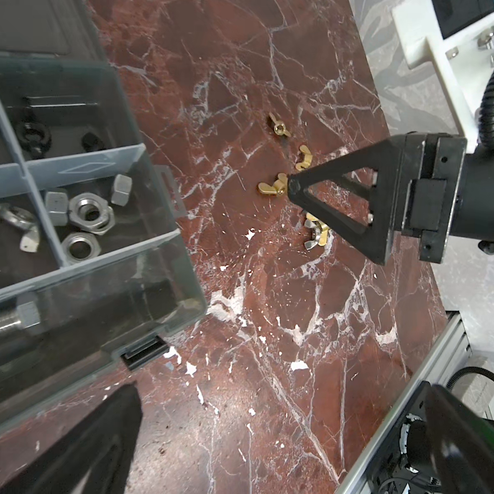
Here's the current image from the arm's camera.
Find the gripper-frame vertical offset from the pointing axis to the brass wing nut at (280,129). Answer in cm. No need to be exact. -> The gripper should go 4 centimetres up.
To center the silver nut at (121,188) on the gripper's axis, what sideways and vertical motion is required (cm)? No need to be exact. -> It's 13 centimetres left and 2 centimetres up.
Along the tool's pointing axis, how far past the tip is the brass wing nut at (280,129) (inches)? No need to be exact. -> Close to 13 inches.
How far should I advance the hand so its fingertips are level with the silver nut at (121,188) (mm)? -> 159 millimetres along the approach axis.
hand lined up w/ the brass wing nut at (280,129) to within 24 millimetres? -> no
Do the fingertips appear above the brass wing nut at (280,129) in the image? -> No.
